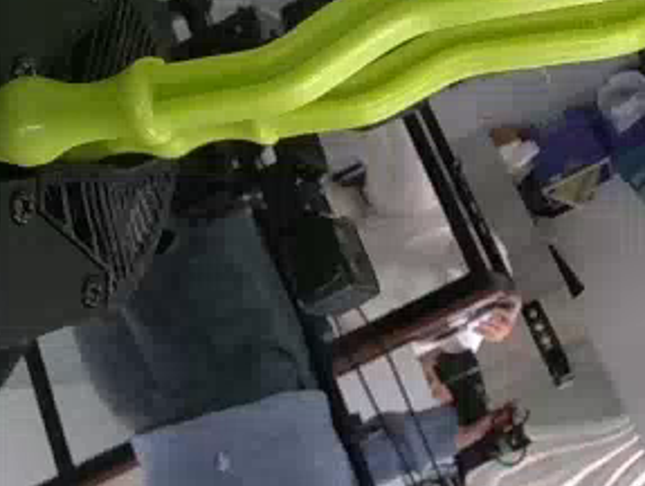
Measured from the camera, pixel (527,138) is 4.1 meters away.
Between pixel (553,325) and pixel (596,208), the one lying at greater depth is pixel (596,208).
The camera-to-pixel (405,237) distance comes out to 2.4 meters.
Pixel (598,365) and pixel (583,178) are 1.1 meters apart.
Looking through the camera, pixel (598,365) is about 3.7 meters away.
